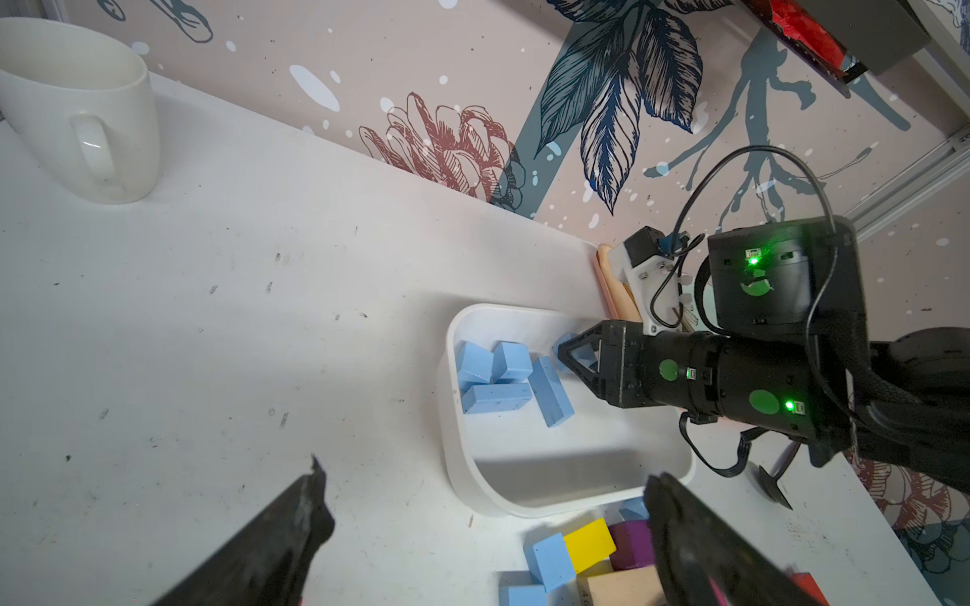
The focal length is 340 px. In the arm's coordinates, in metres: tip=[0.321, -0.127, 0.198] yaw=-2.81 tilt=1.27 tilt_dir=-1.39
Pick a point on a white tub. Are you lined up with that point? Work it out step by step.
White tub: at (527, 470)
Spot straight below the gripper: (355, 578)
Gap right in the image: about 0.131 m
Gap up in the image: about 0.077 m
Image right, in the arm's axes = (cos(yaw), sin(yaw)) = (cos(-2.81), sin(-2.81)) = (-0.946, -0.326)
Image up, in the arm's axes = (-sin(yaw), cos(yaw)) = (0.326, -0.946)
Move = gap right * image right + gap up * image up = 0.131 * (-0.946, -0.326) + 0.077 * (0.326, -0.946) = (-0.099, -0.116) m
Goal = tip + move = (0.321, -0.127) + (-0.099, -0.116) = (0.222, -0.243) m
Distance to move = sqrt((-0.099)^2 + (-0.116)^2) = 0.153 m
Lined up (within 0.02 m)? 0.153 >= 0.02, so no
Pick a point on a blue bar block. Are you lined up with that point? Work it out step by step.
Blue bar block: at (543, 380)
Spot straight below the gripper: (355, 578)
Gap right in the image: about 0.144 m
Gap up in the image: about 0.154 m
Image right, in the arm's axes = (cos(yaw), sin(yaw)) = (cos(-2.81), sin(-2.81)) = (-0.946, -0.326)
Image up, in the arm's axes = (-sin(yaw), cos(yaw)) = (0.326, -0.946)
Move = gap right * image right + gap up * image up = 0.144 * (-0.946, -0.326) + 0.154 * (0.326, -0.946) = (-0.086, -0.193) m
Goal = tip + move = (0.321, -0.127) + (-0.086, -0.193) = (0.235, -0.320) m
Distance to move = sqrt((-0.086)^2 + (-0.193)^2) = 0.211 m
Lined up (within 0.02 m)? 0.211 >= 0.02, so no
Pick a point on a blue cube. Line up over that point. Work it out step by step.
Blue cube: at (473, 360)
Spot straight below the gripper: (355, 578)
Gap right in the image: about 0.062 m
Gap up in the image: about 0.149 m
Image right, in the arm's axes = (cos(yaw), sin(yaw)) = (cos(-2.81), sin(-2.81)) = (-0.946, -0.326)
Image up, in the arm's axes = (-sin(yaw), cos(yaw)) = (0.326, -0.946)
Move = gap right * image right + gap up * image up = 0.062 * (-0.946, -0.326) + 0.149 * (0.326, -0.946) = (-0.010, -0.161) m
Goal = tip + move = (0.321, -0.127) + (-0.010, -0.161) = (0.311, -0.288) m
Distance to move = sqrt((-0.010)^2 + (-0.161)^2) = 0.161 m
Already lined up (within 0.02 m)? 0.161 >= 0.02, so no
